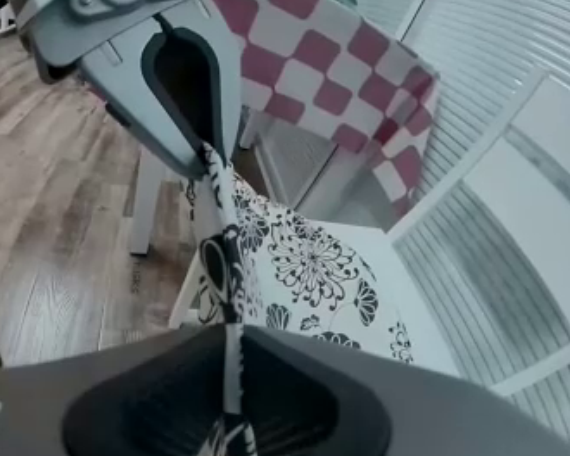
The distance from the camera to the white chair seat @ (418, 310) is 42.7 cm.
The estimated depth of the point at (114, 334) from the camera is 54.7 cm.
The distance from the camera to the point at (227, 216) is 13.2 cm.
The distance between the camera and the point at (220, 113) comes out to 14.9 cm.
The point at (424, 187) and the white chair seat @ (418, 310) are 31.7 cm apart.
